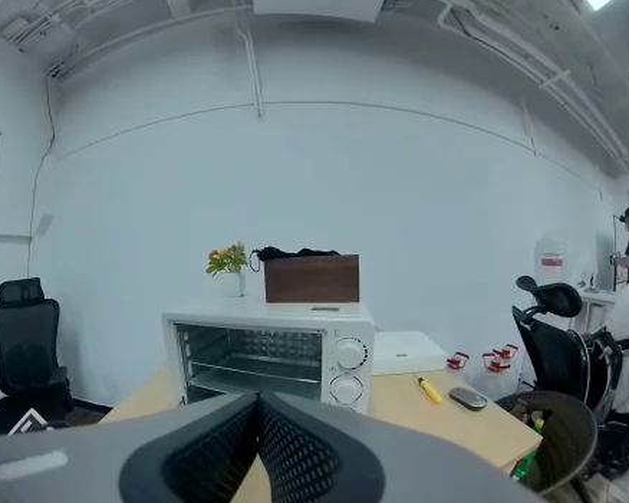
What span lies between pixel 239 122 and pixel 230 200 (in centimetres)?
52.6

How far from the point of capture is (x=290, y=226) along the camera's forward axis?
4.076 ft

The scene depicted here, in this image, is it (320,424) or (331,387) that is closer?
(320,424)

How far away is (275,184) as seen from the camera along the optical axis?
4.100 feet

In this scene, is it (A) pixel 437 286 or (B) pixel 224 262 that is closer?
(B) pixel 224 262

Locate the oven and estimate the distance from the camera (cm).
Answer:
(269, 349), 59.9 cm

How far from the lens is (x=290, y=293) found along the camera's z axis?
0.45m

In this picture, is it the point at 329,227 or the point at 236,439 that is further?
the point at 329,227

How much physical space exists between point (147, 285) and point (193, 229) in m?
0.46

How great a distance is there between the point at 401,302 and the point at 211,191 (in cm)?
131.9

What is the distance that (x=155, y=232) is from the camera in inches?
43.00

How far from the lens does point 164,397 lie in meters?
0.42

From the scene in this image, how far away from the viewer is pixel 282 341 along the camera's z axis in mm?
595

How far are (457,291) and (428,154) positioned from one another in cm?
93.3

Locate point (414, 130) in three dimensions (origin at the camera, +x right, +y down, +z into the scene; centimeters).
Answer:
(72.3, -85.5, 147.5)

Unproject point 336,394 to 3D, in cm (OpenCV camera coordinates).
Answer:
(4.6, 22.7, 31.1)

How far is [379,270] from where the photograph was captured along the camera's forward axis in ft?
4.32

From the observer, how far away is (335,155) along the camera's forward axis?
1336 millimetres
